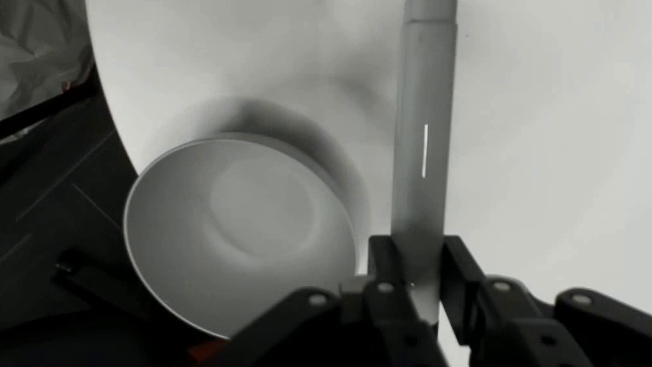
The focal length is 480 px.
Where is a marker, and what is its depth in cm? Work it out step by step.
Location: (425, 103)
Edge pixels: (394, 157), (448, 160)
Size in the image = √((448 − 394)² + (160 − 157)²) = 54 px
True size ≈ 1.8 cm
Depth = focal length × true size ÷ size in the image = 480 × 1.8 ÷ 54 = 16.0 cm
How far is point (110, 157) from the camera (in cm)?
128.5
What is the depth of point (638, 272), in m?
0.386
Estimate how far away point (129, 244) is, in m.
0.352
